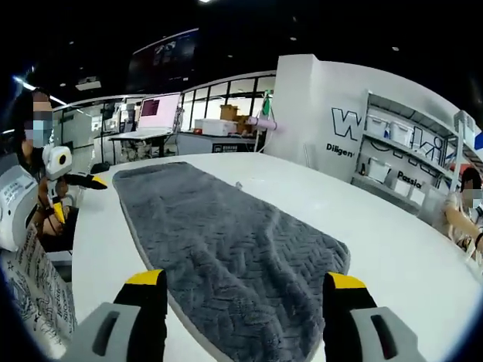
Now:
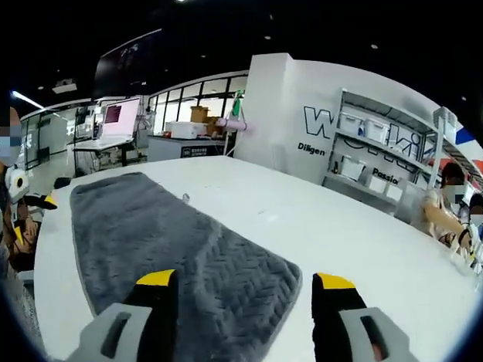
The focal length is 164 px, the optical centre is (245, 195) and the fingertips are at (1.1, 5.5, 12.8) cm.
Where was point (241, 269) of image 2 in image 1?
[303, 243]
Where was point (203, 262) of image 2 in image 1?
[272, 236]
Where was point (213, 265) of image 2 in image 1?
[280, 239]
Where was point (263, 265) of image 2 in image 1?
[320, 241]
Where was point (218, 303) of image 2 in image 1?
[291, 269]
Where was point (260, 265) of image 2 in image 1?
[317, 241]
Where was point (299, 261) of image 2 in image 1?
[345, 241]
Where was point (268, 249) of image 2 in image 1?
[320, 230]
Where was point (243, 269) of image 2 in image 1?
[305, 243]
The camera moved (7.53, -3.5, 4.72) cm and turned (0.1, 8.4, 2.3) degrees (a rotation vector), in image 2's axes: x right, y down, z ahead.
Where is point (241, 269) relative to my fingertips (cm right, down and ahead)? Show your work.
In image 1: (303, 243)
Lens distortion: too large to triangulate
Estimated depth ≈ 24.2 cm
Right of the camera ≈ -0.6 cm
Down from the camera ≈ 11.9 cm
From the fingertips = (right, down, depth) − fingertips = (-0.6, 11.9, 24.2) − (1.1, 5.5, 12.8) = (-1.7, 6.4, 11.4) cm
Between the fingers? no
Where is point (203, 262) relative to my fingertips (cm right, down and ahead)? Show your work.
In image 1: (272, 236)
Lens distortion: too large to triangulate
Estimated depth ≈ 24.2 cm
Right of the camera ≈ -6.7 cm
Down from the camera ≈ 10.7 cm
From the fingertips = (right, down, depth) − fingertips = (-6.7, 10.7, 24.2) − (1.1, 5.5, 12.8) = (-7.8, 5.2, 11.4) cm
Between the fingers? no
